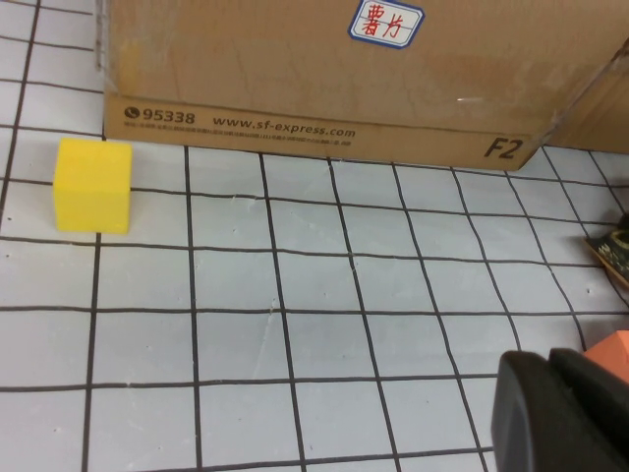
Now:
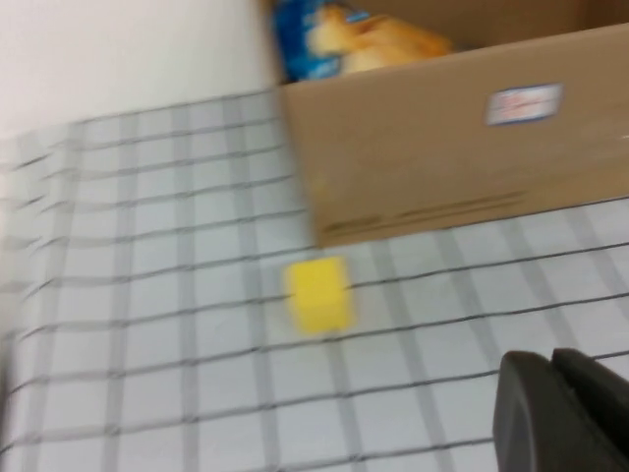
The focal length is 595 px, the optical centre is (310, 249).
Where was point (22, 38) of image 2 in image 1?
out of view
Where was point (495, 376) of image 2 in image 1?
[273, 317]
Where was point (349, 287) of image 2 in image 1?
[129, 188]
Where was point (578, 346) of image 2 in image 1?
[365, 302]
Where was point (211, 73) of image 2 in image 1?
out of view
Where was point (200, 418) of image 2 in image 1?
out of view
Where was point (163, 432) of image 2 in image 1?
out of view
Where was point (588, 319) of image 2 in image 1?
[382, 277]
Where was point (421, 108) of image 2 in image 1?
out of view
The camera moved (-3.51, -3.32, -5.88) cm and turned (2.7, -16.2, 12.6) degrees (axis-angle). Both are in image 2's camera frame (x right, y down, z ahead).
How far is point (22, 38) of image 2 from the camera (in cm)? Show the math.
Same point in image 1: out of view, so can't triangulate
Depth by eye ≈ 51.0 cm
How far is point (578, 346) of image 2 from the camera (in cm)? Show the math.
Same point in image 1: (365, 302)
Lens distortion: small
With the camera's turn undone = (365, 302) rotated by (-2.7, 16.2, -12.6) degrees = (558, 301)
Disparity in y = 301 - 346 = -45 px
Pixels from centre = 301 - 249 = 52 px
Depth = (focal length * move down - pixels from centre * move ahead) / disparity = (595 * (-3.32) - 52 * (-5.88)) / (-45) = (-1975.4 - (-305.76)) / (-45) = -1669.64 / (-45) = 37.1 cm
